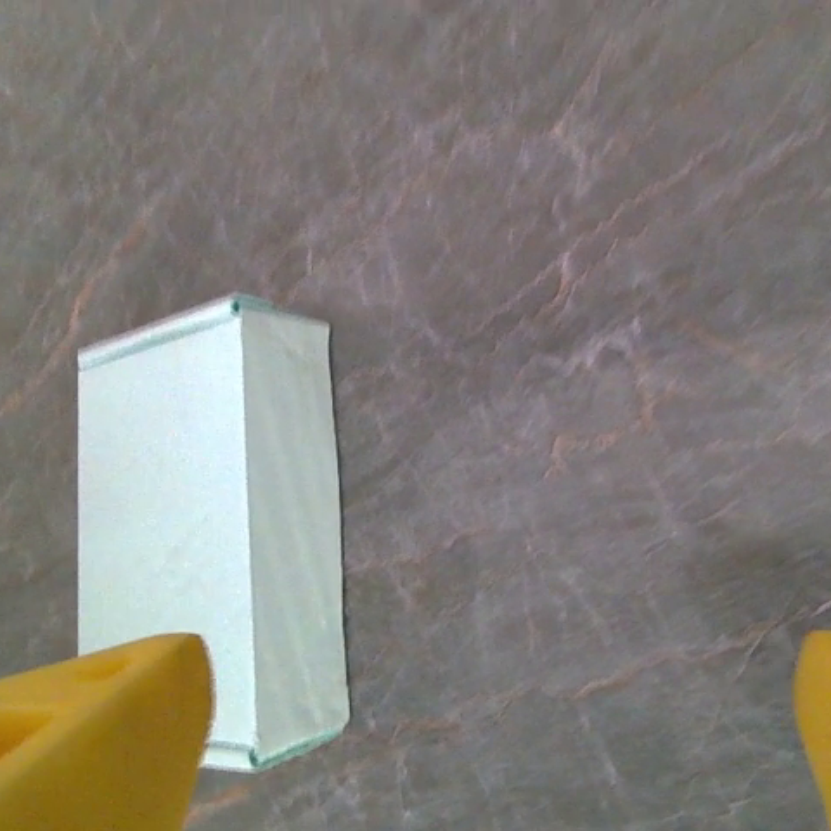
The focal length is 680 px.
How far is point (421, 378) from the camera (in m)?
0.239
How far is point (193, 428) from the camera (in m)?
0.238
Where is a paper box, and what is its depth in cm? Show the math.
Location: (206, 428)
Edges: (196, 310), (218, 767)
Apparent span = sqrt((218 - 196)^2 + (767 - 310)^2) = 458 px
Physical span ≈ 15.4 cm
Distance = focal length * physical span / apparent span = 680 * 15.4 / 458 = 22.9 cm
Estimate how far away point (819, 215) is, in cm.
17.6
